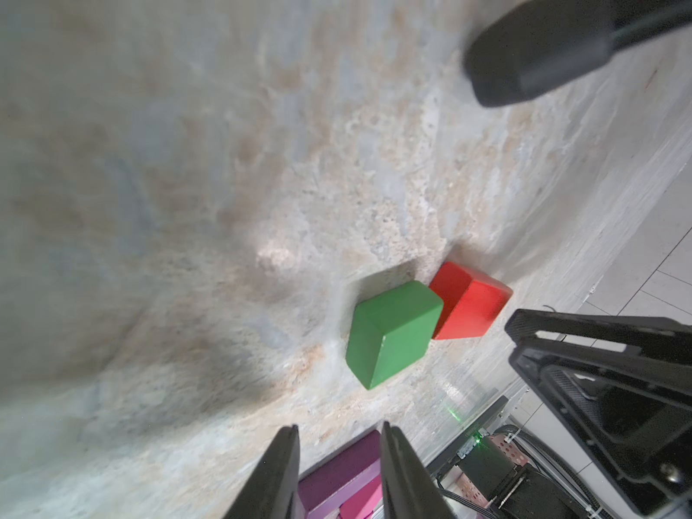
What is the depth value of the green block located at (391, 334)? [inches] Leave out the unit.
3.6

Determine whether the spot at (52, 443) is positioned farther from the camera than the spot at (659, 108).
no

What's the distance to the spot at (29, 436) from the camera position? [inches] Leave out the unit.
2.1

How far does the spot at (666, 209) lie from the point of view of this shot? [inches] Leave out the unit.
17.4

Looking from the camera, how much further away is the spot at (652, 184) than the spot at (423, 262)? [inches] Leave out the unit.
8.3

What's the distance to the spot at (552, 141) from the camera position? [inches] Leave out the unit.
4.9

